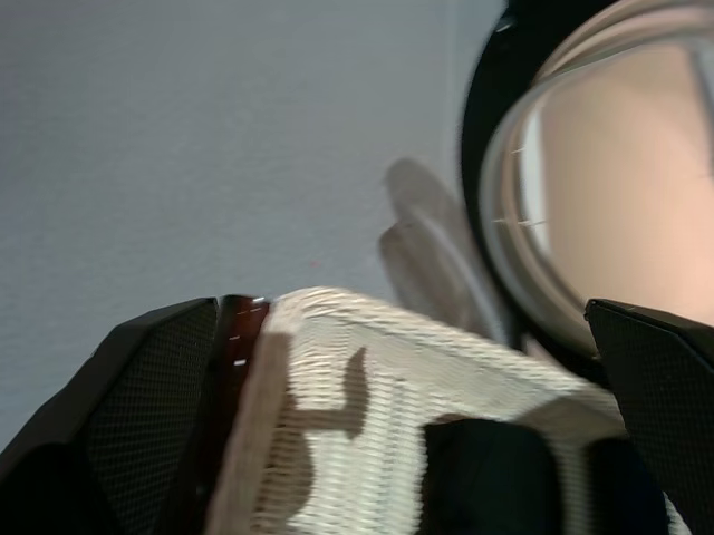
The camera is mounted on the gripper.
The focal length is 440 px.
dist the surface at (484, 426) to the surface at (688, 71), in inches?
10.7
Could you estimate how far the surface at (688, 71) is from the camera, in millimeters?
280
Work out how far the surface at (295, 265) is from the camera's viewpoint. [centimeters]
66.5
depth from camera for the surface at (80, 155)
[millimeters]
638
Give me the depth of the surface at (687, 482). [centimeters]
7.8
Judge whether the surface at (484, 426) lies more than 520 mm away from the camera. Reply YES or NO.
NO
